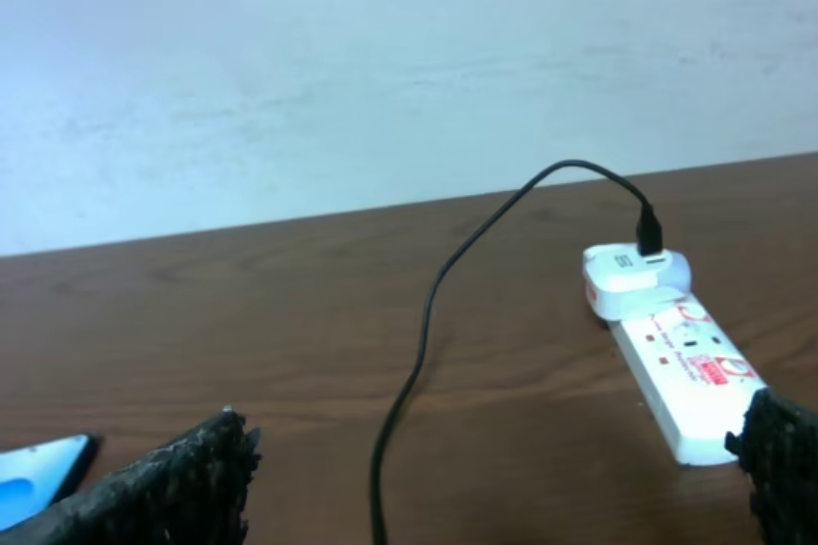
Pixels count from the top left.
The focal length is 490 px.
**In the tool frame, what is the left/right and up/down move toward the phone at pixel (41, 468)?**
left by 27.8 cm / down by 17.1 cm

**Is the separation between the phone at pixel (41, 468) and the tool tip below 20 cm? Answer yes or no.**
no

